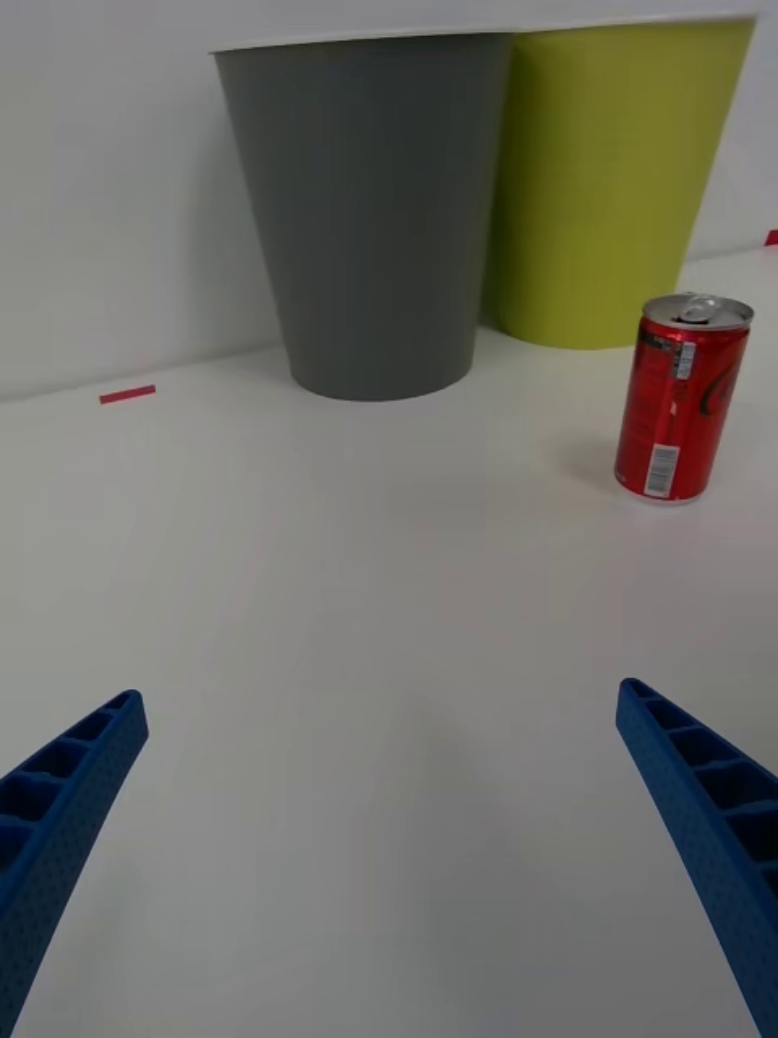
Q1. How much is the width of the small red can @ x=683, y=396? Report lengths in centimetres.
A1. 5.0

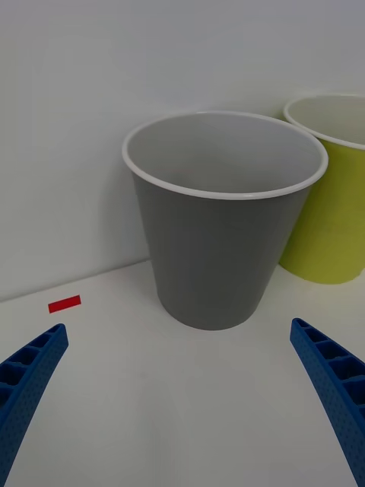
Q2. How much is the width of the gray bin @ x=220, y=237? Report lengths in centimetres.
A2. 18.4

